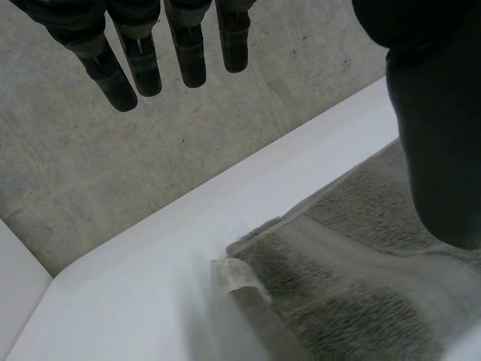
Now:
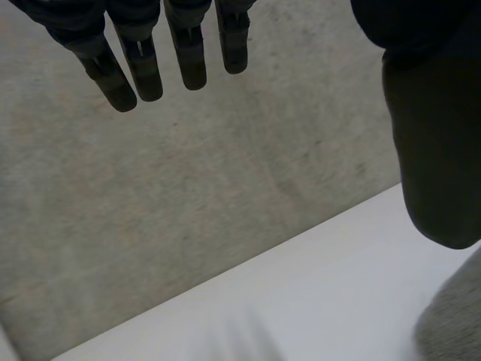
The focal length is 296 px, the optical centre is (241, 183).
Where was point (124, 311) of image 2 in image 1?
[133, 215]
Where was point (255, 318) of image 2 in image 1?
[265, 190]
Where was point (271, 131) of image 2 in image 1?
[258, 26]
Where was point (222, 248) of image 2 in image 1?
[219, 149]
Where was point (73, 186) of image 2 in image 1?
[61, 93]
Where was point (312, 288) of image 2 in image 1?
[313, 160]
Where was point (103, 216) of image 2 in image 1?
[98, 123]
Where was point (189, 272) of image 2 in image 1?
[190, 174]
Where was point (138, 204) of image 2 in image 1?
[132, 109]
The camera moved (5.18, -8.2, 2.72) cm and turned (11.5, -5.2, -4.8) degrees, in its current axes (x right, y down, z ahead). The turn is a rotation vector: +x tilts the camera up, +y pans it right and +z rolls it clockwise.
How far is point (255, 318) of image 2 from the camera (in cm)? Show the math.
In image 1: (265, 190)
Lens distortion: small
With the camera's turn undone = (265, 190) rotated by (-11.5, 5.2, 4.8) degrees = (290, 254)
Parallax in y = 254 − 318 = -64 px
Pixels from centre = 254 − 183 = 71 px
Depth = (focal length × move down − pixels from centre × move ahead) / parallax = (296 × (-8.2) − 71 × 2.72) / (-64) = (-2427.2 − 193.12) / (-64) = -2620.32 / (-64) = 40.9 cm
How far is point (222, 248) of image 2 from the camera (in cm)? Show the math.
In image 1: (219, 149)
Lens distortion: small
With the camera's turn undone = (219, 149) rotated by (-11.5, 5.2, 4.8) degrees = (246, 208)
Parallax in y = 208 − 248 = -40 px
Pixels from centre = 208 − 183 = 25 px
Depth = (focal length × move down − pixels from centre × move ahead) / parallax = (296 × (-8.2) − 25 × 2.72) / (-40) = (-2427.2 − 68) / (-40) = -2495.2 / (-40) = 62.4 cm
